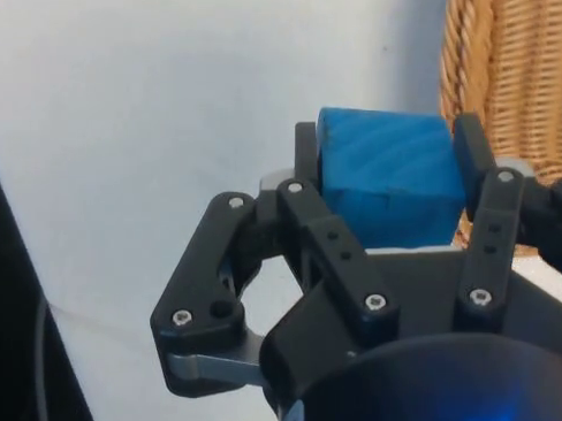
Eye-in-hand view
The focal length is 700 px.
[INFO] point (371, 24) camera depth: 40.5 cm.
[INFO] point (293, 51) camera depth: 42.0 cm.
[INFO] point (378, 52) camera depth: 41.5 cm.
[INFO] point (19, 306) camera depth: 157.2 cm.
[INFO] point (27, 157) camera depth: 49.3 cm.
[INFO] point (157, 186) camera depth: 49.7 cm.
